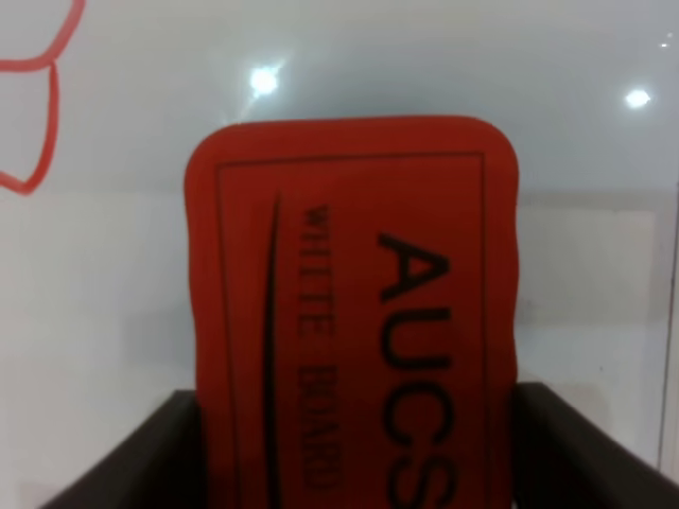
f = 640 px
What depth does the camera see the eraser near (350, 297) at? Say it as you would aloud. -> eleven centimetres
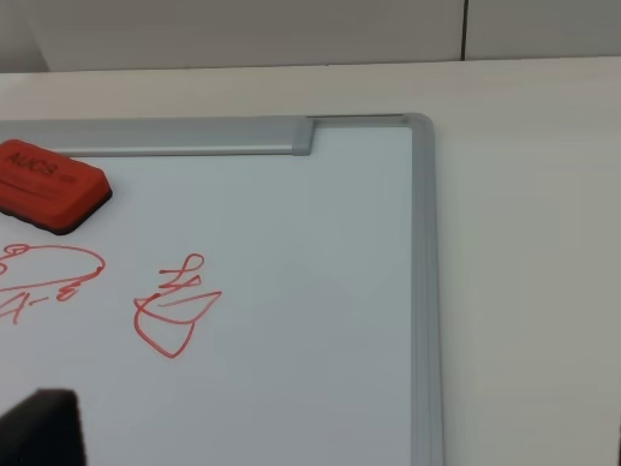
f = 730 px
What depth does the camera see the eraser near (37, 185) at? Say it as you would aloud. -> fifty-five centimetres
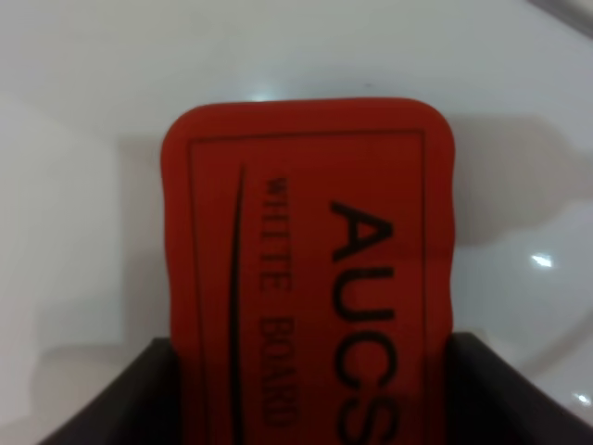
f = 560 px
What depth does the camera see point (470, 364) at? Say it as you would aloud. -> ten centimetres
